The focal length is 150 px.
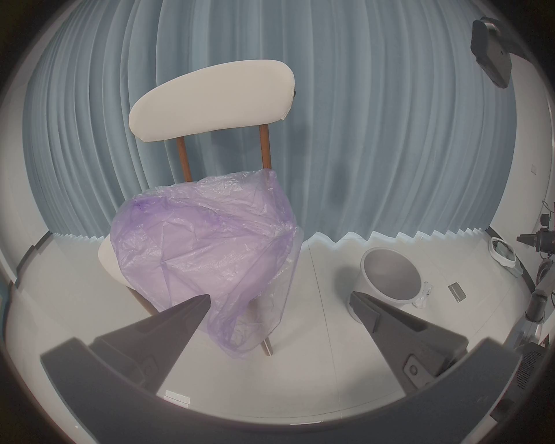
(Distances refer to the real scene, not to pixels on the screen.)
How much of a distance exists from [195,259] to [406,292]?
63.1 cm

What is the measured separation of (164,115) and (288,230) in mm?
478

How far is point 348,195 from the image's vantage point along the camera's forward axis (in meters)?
0.624

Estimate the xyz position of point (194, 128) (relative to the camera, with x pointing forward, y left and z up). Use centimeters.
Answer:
(37.3, 25.2, 28.6)

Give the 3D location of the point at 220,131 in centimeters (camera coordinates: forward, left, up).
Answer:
(48.7, 21.3, 34.1)

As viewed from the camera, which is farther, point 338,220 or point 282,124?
point 338,220

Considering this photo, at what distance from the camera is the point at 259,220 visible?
0.242 m

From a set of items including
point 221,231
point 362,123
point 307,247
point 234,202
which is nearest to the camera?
point 221,231

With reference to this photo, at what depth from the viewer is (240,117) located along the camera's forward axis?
341 mm

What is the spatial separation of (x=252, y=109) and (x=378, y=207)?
715 mm

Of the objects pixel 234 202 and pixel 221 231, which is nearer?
pixel 221 231

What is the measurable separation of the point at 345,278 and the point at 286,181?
0.533 metres

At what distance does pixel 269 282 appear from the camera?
0.168 meters

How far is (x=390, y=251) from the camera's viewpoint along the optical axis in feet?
1.512

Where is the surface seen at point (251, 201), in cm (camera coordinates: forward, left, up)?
(29.3, 5.1, 4.2)

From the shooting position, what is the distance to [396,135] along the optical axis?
485 millimetres

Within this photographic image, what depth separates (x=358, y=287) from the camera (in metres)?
0.427

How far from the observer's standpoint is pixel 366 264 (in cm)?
47.7

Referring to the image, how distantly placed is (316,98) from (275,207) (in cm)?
46.8

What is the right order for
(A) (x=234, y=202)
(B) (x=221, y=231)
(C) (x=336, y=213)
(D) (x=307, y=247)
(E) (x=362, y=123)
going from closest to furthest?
(B) (x=221, y=231) → (A) (x=234, y=202) → (E) (x=362, y=123) → (C) (x=336, y=213) → (D) (x=307, y=247)

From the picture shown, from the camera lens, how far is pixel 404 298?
38.8 centimetres

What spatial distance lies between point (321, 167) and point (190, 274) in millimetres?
621
